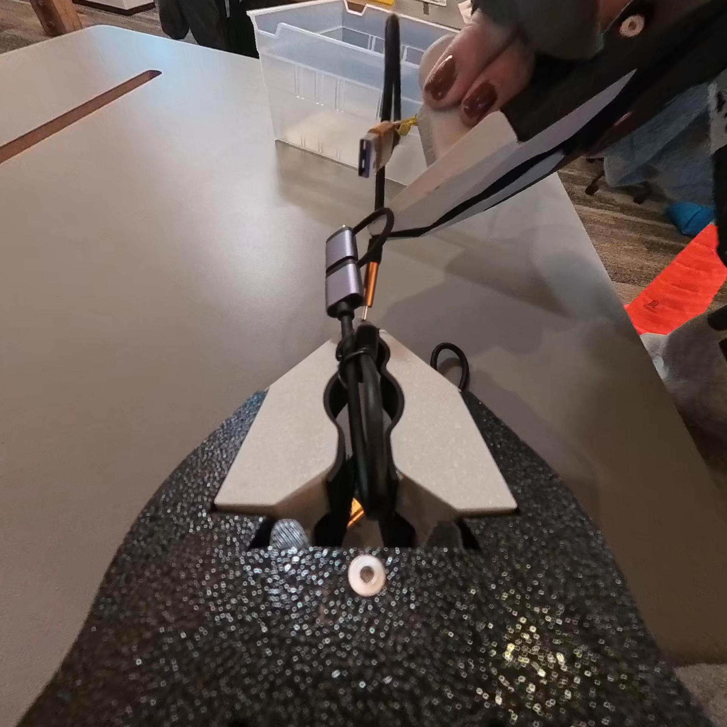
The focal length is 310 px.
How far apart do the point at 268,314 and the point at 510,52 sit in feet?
0.594

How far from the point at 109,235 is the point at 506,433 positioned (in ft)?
1.022

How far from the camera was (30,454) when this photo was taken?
150 millimetres

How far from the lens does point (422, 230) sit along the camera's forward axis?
0.145m

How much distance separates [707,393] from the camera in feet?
0.811

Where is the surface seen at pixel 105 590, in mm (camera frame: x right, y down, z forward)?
(-43, 38, 51)

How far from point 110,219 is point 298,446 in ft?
0.970

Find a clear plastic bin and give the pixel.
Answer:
(314, 78)

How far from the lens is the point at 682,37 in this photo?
9.5cm

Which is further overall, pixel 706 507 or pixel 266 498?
pixel 706 507

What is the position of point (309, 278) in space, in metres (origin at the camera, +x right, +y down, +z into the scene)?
(-0.043, -0.069, 0.247)

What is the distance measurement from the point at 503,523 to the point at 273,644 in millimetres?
45

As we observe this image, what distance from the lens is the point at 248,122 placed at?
38.8 centimetres

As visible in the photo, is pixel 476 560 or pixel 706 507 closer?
pixel 476 560

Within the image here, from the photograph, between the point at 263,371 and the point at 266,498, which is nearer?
the point at 266,498

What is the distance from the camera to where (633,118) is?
137mm

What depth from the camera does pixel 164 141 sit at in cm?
33.3

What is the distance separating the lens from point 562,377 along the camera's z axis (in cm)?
22.7
